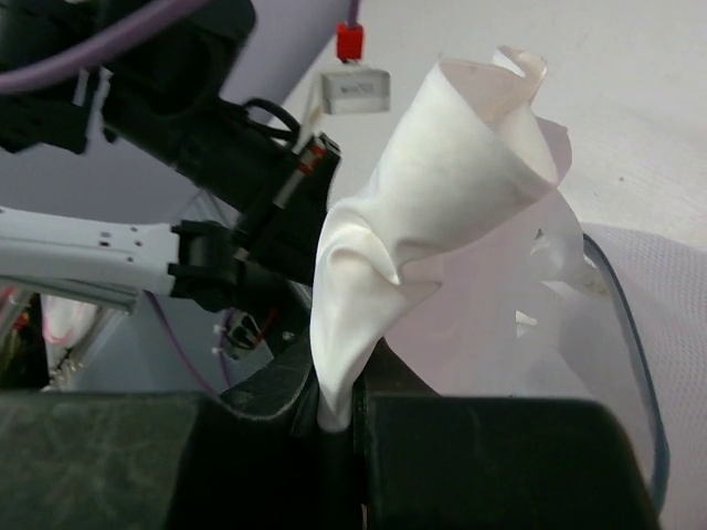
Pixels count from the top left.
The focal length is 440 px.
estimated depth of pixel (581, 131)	40.0 centimeters
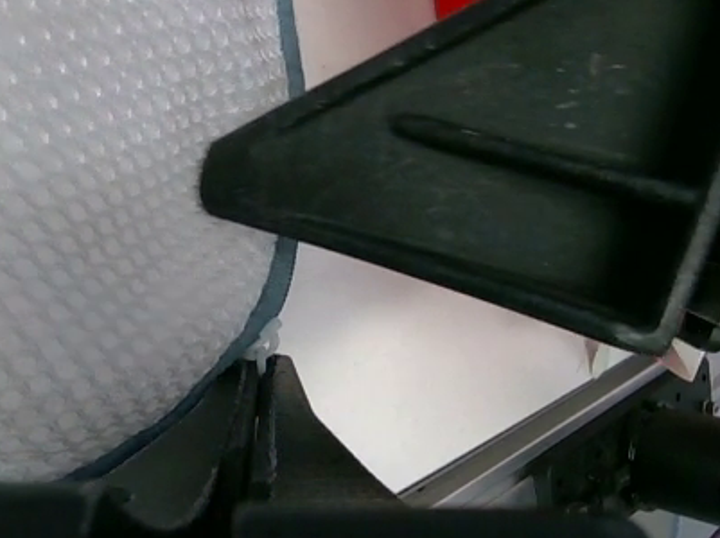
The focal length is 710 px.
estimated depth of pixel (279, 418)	10.2 centimeters
